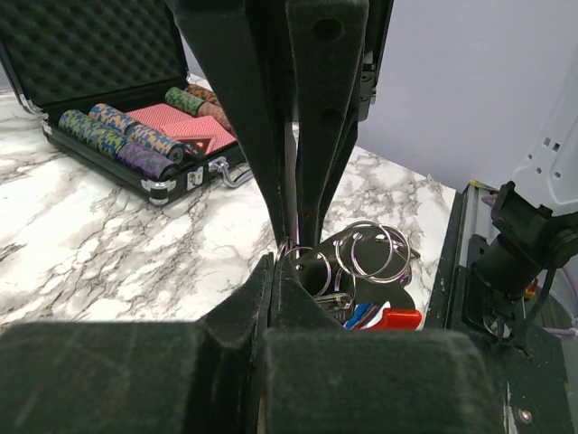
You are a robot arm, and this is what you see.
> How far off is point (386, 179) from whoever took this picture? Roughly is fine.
Maybe 64 cm.
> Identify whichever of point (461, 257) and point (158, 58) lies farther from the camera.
I'd go with point (158, 58).
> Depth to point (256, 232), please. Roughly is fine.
Approximately 44 cm.
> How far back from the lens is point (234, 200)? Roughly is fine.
Estimated at 48 cm.
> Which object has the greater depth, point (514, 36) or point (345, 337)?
My answer is point (514, 36).
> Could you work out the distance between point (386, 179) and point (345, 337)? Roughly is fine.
roughly 63 cm
